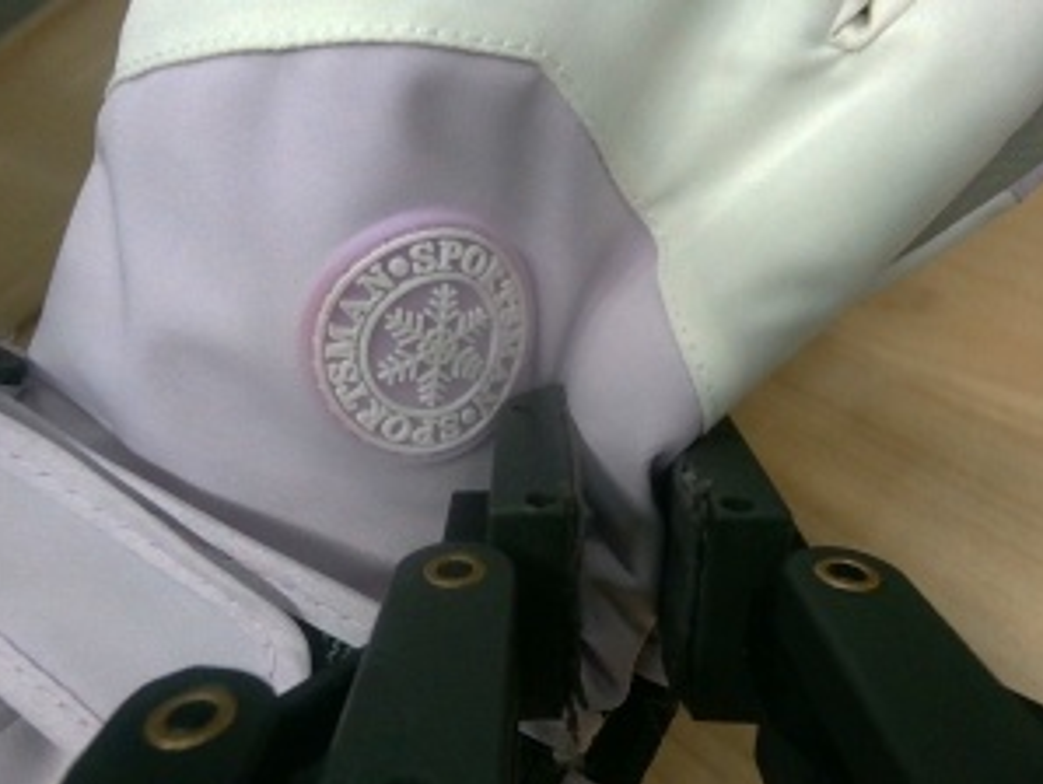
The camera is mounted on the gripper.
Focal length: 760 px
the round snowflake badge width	0.024 m
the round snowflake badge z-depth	0.090 m
